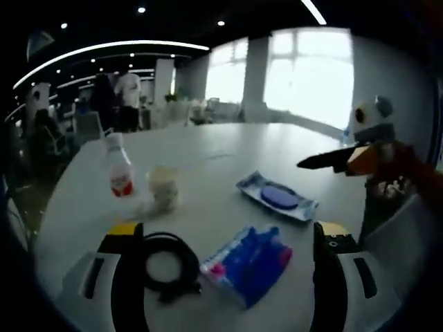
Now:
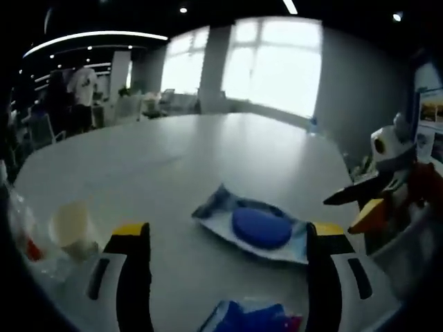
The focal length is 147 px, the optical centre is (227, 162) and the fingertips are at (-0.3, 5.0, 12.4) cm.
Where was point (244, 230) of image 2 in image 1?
[267, 197]
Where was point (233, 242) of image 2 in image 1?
[259, 201]
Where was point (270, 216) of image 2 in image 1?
[286, 193]
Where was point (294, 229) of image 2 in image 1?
[300, 203]
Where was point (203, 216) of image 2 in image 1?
[243, 185]
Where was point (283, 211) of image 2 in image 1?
[296, 193]
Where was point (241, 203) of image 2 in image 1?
[268, 183]
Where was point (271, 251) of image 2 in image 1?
[283, 210]
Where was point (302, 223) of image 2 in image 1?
[306, 200]
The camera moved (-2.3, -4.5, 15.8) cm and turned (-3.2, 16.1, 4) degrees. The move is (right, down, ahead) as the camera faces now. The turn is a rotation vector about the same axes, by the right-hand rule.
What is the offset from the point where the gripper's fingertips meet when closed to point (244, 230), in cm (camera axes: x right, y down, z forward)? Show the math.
In image 1: (267, 197)
Lens distortion: too large to triangulate
Depth ≈ 21.0 cm
Right of the camera ≈ 2.7 cm
Down from the camera ≈ 10.6 cm
From the fingertips = (right, down, depth) - fingertips = (2.7, 10.6, 21.0) - (-0.3, 5.0, 12.4) = (3.0, 5.6, 8.6) cm
Is that point where the fingertips would close? no
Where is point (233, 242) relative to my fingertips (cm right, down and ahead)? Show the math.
In image 1: (259, 201)
Lens distortion: too large to triangulate
Depth ≈ 18.9 cm
Right of the camera ≈ 0.9 cm
Down from the camera ≈ 11.5 cm
From the fingertips = (right, down, depth) - fingertips = (0.9, 11.5, 18.9) - (-0.3, 5.0, 12.4) = (1.2, 6.5, 6.5) cm
Is that point where the fingertips would close? no
